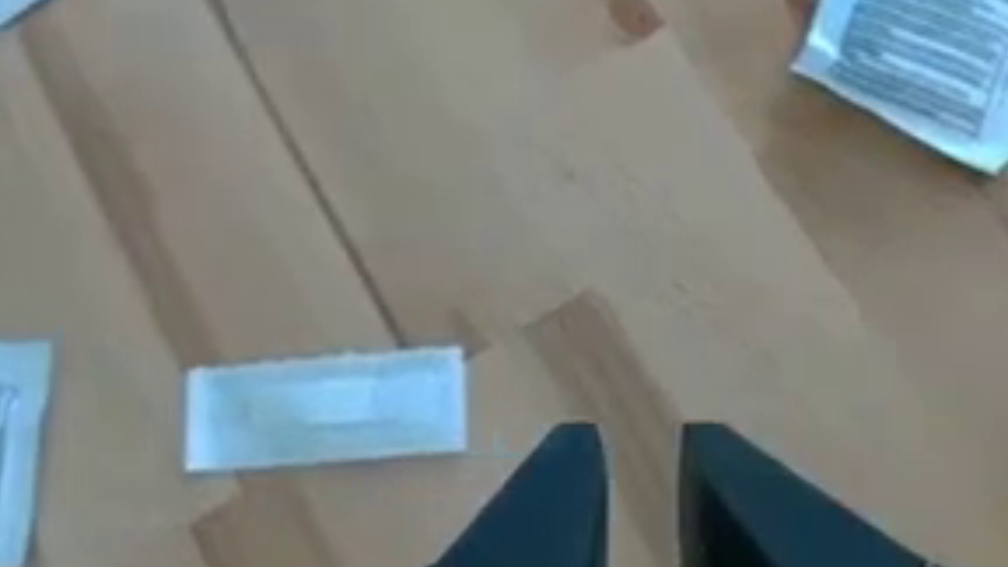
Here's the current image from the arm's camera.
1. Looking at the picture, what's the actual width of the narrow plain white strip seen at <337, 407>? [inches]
0.9
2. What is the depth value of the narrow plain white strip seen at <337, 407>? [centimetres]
24.3
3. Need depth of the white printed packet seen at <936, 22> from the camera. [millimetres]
251
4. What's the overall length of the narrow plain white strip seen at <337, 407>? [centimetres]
6.0
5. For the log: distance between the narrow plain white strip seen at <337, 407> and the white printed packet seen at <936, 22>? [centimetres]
15.5
